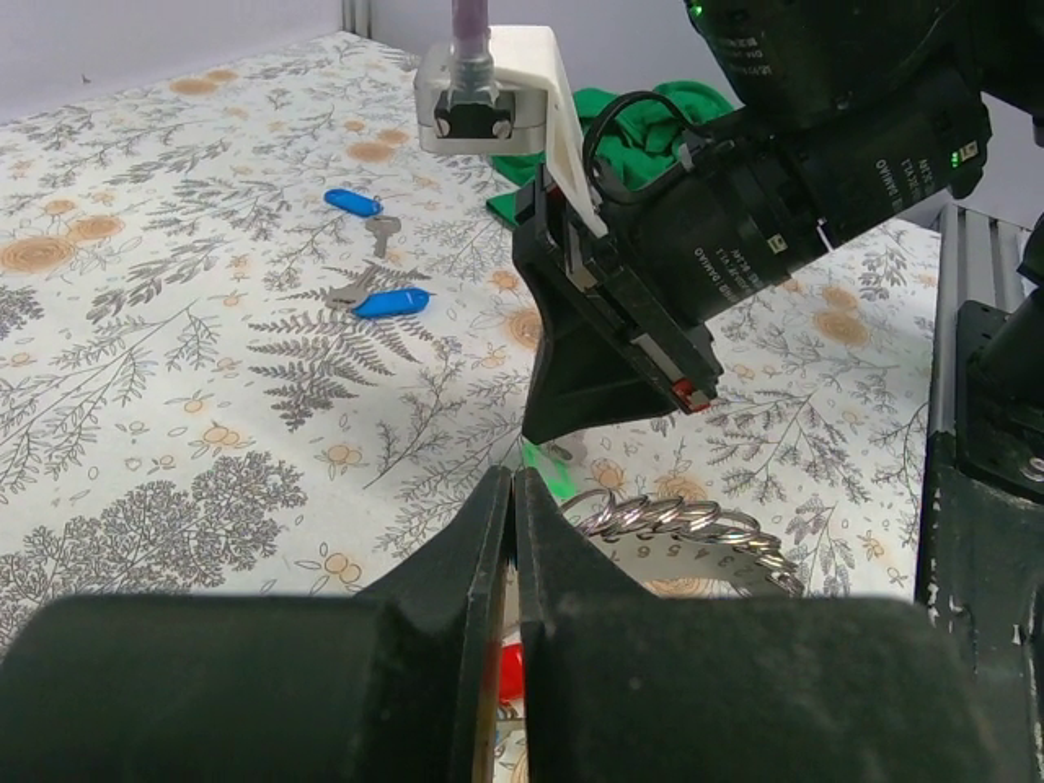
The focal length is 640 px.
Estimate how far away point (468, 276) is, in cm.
43.1
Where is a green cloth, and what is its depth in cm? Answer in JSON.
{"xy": [640, 142], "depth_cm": 54.8}
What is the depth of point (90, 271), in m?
0.379
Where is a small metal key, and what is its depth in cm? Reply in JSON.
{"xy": [382, 227], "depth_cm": 46.0}
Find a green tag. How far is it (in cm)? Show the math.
Location: (557, 473)
Endpoints: (525, 440), (573, 496)
Size in the image = sqrt((573 - 525)**2 + (496 - 440)**2) = 74 px
True size ~ 3.9 cm
Distance = focal length * true size / size in the image = 640 * 3.9 / 74 = 33.7 cm
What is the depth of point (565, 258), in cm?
21.5
